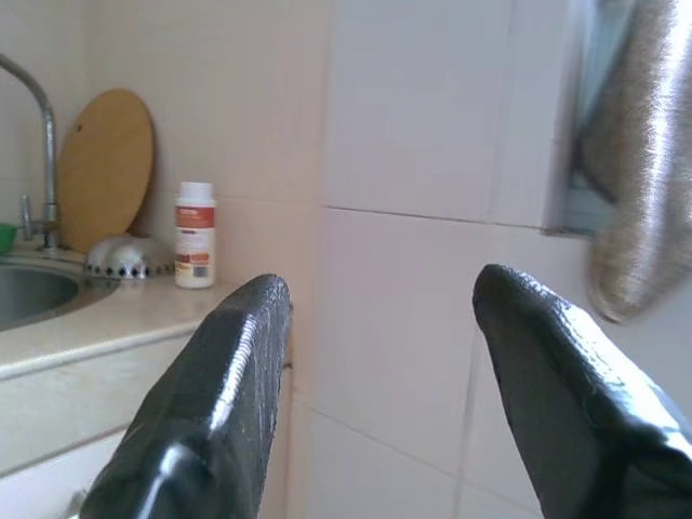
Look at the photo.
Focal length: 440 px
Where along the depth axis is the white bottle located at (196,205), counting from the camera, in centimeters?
The depth is 54.0 centimeters.
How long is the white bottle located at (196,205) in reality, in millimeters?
That's around 130 millimeters.
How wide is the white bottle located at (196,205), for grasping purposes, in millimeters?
I'd estimate 49 millimeters.
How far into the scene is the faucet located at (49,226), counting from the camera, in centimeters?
Somewhere near 75.3 centimeters.
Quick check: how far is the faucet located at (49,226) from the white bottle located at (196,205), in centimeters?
They're about 38.9 centimeters apart.
